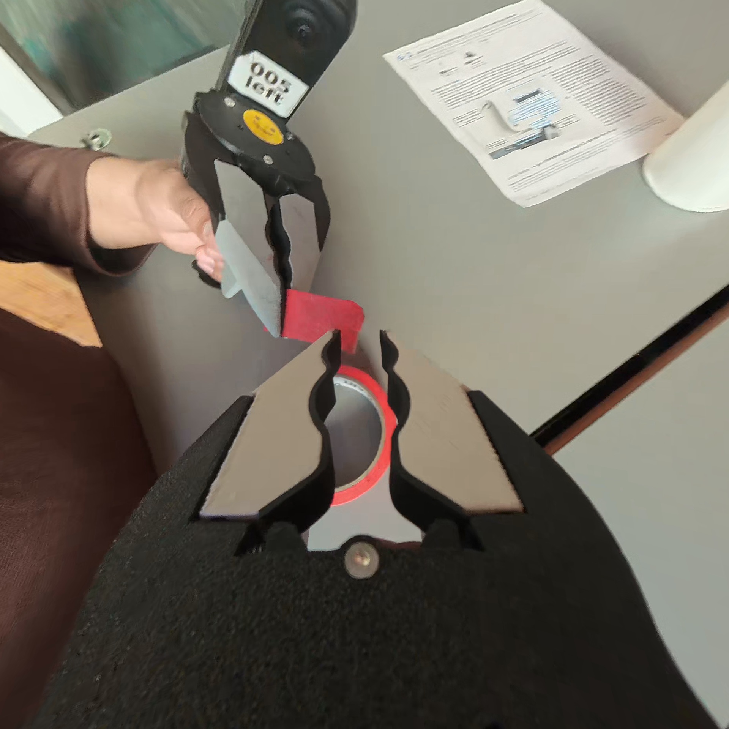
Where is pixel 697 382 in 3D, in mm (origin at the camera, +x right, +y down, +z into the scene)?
(254, 14, 233)

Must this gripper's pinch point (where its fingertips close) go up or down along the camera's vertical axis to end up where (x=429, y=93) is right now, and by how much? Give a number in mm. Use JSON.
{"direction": "up", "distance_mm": 294}

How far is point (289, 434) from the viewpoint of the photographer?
0.080 metres

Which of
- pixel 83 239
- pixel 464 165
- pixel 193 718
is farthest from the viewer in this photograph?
pixel 464 165

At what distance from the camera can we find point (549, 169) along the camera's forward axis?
30.6 cm

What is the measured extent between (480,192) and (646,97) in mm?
227

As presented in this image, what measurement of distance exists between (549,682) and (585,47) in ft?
1.888

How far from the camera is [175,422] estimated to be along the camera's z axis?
0.242 m

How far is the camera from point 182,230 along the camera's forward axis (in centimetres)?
23.3

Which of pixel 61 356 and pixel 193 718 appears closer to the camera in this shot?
pixel 193 718

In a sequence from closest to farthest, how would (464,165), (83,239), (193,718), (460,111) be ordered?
(193,718), (83,239), (464,165), (460,111)

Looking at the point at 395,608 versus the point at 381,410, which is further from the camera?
the point at 381,410

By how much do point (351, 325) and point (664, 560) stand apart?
0.252m

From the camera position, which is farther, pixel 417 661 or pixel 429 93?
pixel 429 93

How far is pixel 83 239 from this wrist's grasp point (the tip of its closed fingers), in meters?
0.274

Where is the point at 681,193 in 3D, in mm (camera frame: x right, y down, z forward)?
(287, -155, 276)

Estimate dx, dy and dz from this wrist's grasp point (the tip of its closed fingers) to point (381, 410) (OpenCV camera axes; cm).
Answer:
(1.2, 4.6, 5.9)

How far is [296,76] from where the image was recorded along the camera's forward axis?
0.181 metres

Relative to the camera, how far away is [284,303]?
0.532 feet

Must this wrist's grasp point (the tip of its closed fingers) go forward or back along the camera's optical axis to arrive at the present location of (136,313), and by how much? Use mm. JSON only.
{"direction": "forward", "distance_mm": 123}

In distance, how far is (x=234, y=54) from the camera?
174 mm

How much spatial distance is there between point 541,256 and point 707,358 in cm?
14.7

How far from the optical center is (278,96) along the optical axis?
194 mm

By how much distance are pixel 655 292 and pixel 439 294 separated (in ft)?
0.591

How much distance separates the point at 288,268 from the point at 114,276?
0.222 meters

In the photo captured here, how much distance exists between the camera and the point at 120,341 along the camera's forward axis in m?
0.267

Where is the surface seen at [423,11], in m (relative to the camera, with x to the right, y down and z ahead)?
(0.076, -0.458, 0.397)
